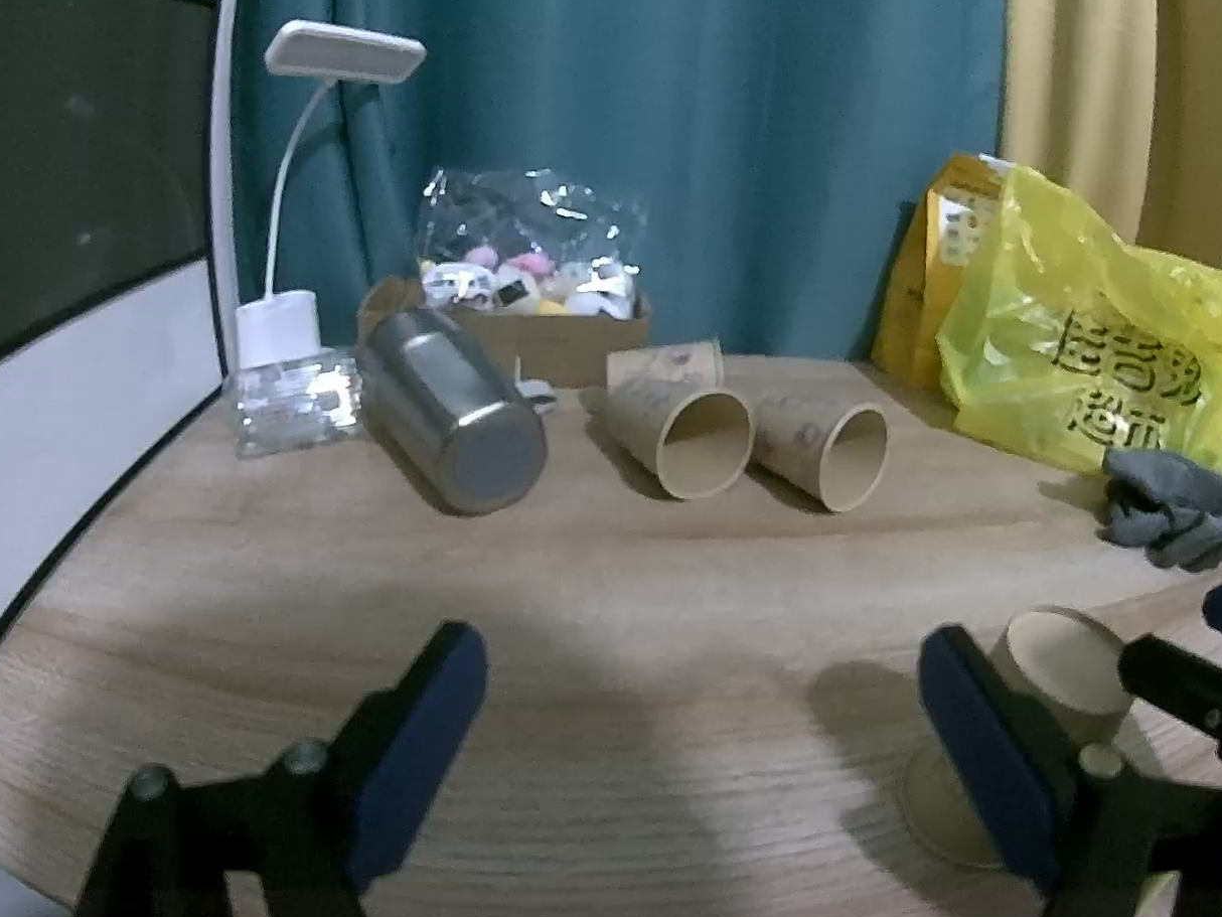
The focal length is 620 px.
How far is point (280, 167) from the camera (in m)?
0.413
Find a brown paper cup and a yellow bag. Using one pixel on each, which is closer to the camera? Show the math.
Brown paper cup: pixel (669, 412), depth ~ 38.0 cm
Yellow bag: pixel (1078, 343), depth ~ 50.5 cm
Compare the depths: 38.0 < 50.5
Answer: brown paper cup
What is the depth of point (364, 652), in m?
0.246
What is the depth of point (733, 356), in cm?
71.0
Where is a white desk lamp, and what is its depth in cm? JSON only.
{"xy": [278, 329], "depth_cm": 47.1}
